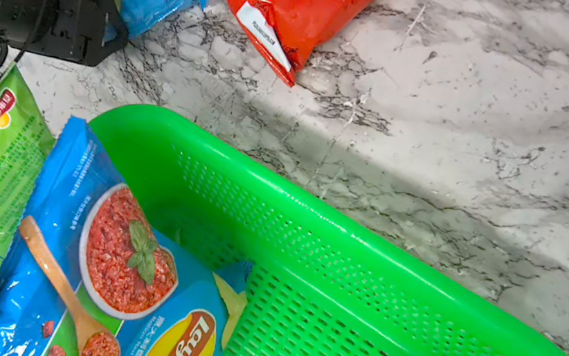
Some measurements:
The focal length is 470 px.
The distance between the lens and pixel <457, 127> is 413 mm.
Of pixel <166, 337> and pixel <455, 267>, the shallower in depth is pixel <166, 337>.
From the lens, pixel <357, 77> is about 432 mm away.
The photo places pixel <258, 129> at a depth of 425 mm.
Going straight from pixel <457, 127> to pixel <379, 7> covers 123 mm.
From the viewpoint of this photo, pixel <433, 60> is 432 mm away.
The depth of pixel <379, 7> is 450 mm.
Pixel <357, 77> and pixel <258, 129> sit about 95 mm from each other.
